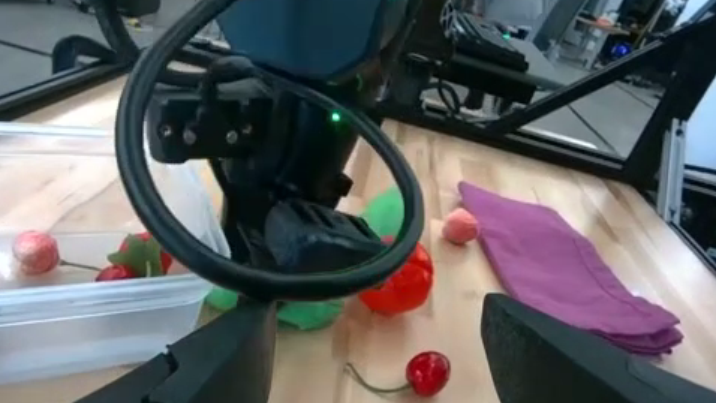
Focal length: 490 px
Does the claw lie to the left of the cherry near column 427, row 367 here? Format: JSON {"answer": true}
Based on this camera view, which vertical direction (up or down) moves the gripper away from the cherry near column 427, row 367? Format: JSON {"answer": "up"}
